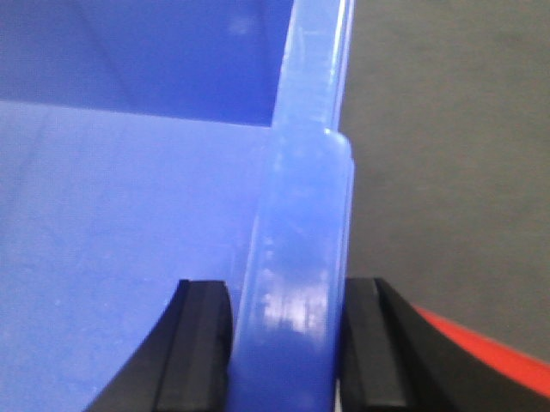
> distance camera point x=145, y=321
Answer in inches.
Around 10.2in.
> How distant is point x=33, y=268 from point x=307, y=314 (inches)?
Best guess: 9.8in.
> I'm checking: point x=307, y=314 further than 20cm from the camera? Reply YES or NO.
NO
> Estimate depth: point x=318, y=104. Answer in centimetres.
About 11.9cm from the camera.
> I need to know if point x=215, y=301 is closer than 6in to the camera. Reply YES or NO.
YES
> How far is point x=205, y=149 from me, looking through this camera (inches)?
Roughly 12.1in.
